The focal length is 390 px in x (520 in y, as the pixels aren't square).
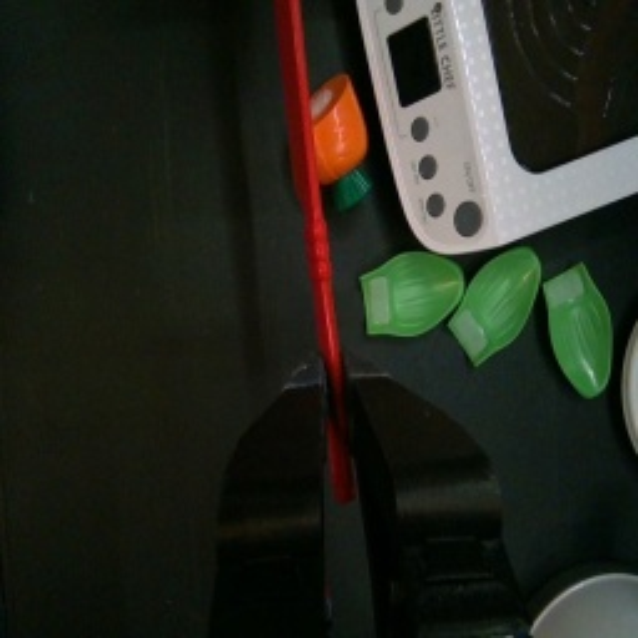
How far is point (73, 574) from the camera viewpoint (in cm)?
19.7

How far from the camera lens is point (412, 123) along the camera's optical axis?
0.595 feet

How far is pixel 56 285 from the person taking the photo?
196 mm

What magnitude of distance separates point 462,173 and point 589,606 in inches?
7.40

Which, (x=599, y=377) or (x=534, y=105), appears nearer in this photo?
(x=534, y=105)

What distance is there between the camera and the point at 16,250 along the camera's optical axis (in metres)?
0.195

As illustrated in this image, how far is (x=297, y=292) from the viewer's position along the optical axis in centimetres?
20.4

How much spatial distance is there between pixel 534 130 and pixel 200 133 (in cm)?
16.1

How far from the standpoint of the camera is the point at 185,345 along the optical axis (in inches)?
7.90

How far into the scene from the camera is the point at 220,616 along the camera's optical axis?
0.208ft

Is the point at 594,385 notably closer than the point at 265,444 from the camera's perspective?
No

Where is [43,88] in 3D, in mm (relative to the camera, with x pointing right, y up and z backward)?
(-141, 87, -196)

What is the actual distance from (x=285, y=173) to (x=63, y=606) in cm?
20.1

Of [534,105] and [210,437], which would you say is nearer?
[534,105]

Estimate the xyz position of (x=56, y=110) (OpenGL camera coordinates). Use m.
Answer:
(-0.135, 0.078, -0.197)

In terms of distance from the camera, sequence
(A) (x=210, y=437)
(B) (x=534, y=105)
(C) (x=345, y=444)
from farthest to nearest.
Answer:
(A) (x=210, y=437) > (B) (x=534, y=105) > (C) (x=345, y=444)

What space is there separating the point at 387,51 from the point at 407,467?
15.7 centimetres

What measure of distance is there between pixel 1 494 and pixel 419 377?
0.715 feet

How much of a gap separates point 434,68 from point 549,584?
8.35 inches

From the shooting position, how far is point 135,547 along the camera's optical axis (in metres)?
0.199

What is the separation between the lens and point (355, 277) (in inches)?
8.10

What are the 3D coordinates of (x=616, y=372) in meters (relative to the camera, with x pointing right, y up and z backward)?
(0.163, -0.023, -0.214)

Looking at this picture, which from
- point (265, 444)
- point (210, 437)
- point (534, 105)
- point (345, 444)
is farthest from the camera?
point (210, 437)
